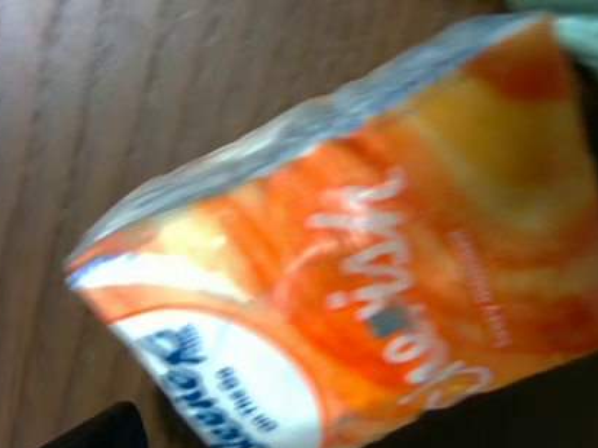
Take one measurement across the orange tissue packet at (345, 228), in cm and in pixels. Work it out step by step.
True size ≈ 5.2 cm
Edges: (290, 109), (429, 409)
Size in the image = √((429 - 290)² + (409 - 109)²) = 331 px
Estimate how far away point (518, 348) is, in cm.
7.0
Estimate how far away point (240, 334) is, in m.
0.06
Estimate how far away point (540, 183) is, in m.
0.06
